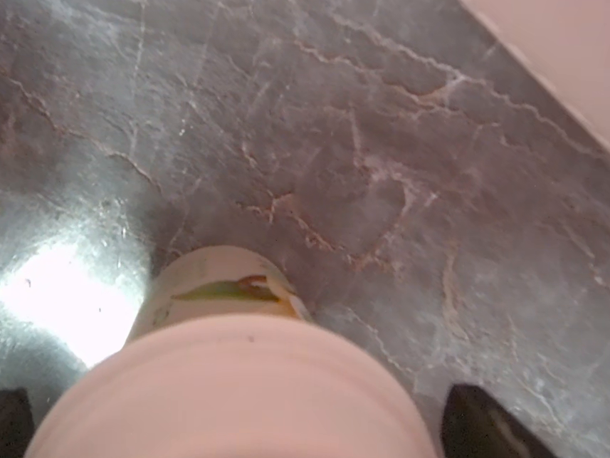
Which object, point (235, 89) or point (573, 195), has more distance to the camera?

point (573, 195)

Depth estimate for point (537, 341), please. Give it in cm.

around 17.0 centimetres

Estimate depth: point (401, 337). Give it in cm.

around 16.1 centimetres

